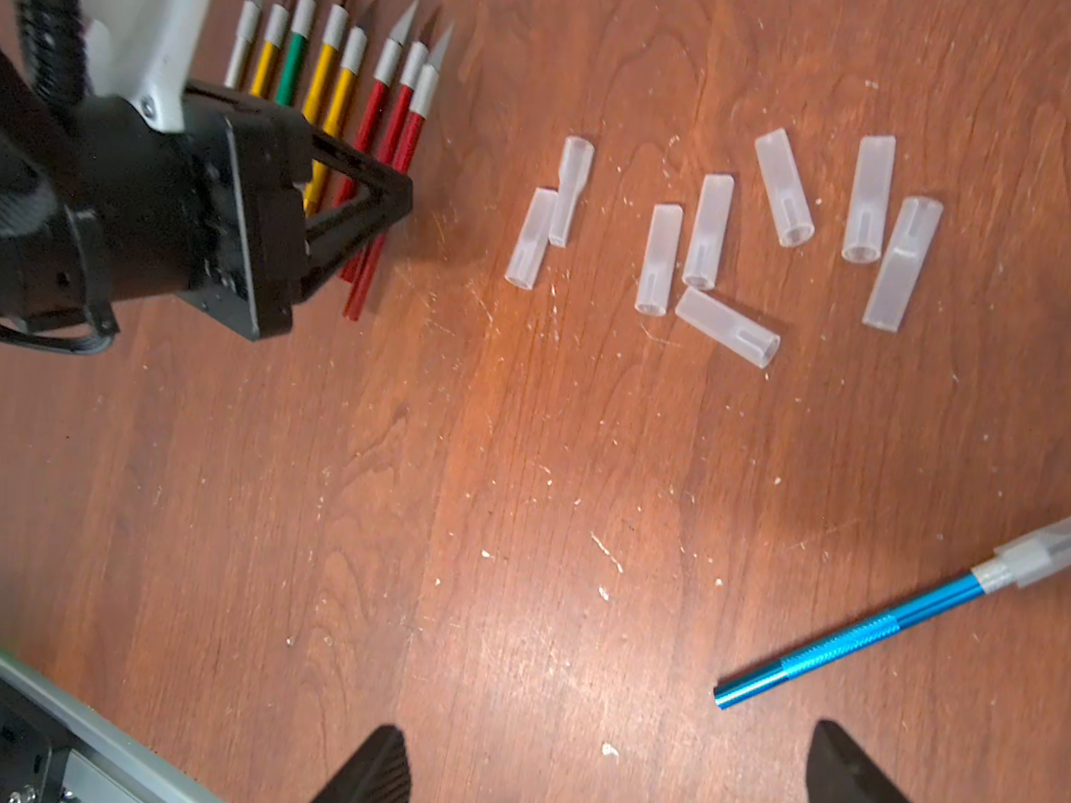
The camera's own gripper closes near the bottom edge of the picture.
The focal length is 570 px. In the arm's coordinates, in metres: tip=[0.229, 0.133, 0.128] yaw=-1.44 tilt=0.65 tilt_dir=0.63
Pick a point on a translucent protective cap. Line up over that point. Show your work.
Translucent protective cap: at (1045, 551)
Going straight down, the gripper lands at: (727, 613)
Gap right in the picture: about 0.098 m
Gap up in the picture: about 0.026 m
Picture right, in the arm's axes = (cos(yaw), sin(yaw)) = (cos(-1.44), sin(-1.44)) = (0.130, -0.991)
Picture up, in the arm's axes = (-sin(yaw), cos(yaw)) = (0.991, 0.130)
Move = gap right * picture right + gap up * picture up = 0.098 * (0.130, -0.991) + 0.026 * (0.991, 0.130) = (0.039, -0.094) m
Target = tip + move = (0.229, 0.133) + (0.039, -0.094) = (0.268, 0.039) m
Distance to move = sqrt(0.039^2 + (-0.094)^2) = 0.102 m
Lined up before the move (within 0.02 m)? 0.102 >= 0.02, so no
